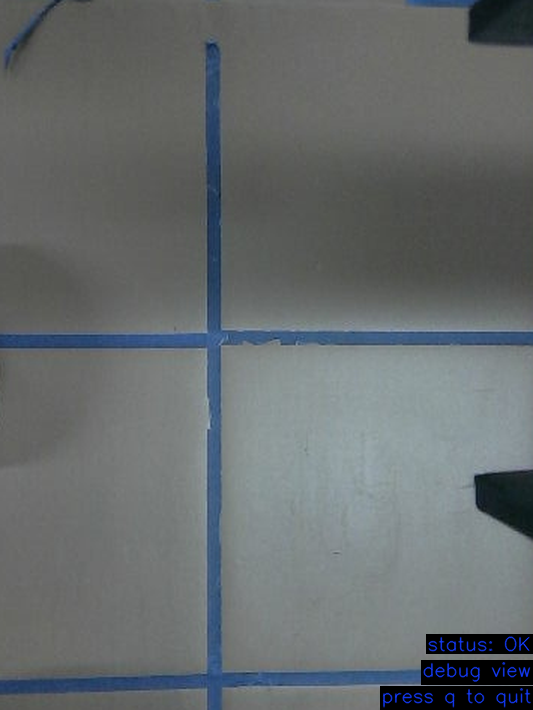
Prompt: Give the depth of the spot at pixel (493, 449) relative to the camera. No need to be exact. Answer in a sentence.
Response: Looking through the camera, the spot at pixel (493, 449) is about 0.51 m away.

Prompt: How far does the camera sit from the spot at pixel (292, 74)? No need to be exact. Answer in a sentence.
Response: The camera is separated from the spot at pixel (292, 74) by 0.48 m.

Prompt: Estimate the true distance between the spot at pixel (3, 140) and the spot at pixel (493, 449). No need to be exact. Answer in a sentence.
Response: Measured point to point, the spot at pixel (3, 140) and the spot at pixel (493, 449) are 0.41 m apart.

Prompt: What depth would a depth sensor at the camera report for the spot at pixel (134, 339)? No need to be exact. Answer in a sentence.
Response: From the viewpoint of this photo, the spot at pixel (134, 339) is 0.48 m away.

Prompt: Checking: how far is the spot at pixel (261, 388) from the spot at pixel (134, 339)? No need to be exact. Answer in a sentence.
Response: Measured point to point, the spot at pixel (261, 388) and the spot at pixel (134, 339) are 0.10 m apart.

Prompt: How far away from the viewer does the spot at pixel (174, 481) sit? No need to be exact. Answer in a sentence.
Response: In camera coordinates, the spot at pixel (174, 481) has a depth of 0.49 m.

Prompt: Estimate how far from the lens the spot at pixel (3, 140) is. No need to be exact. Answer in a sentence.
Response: The image puts the spot at pixel (3, 140) at a depth of 0.46 m.

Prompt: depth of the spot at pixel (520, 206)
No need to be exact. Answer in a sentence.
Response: Seen from the camera, the spot at pixel (520, 206) lies at a depth of 0.50 m.

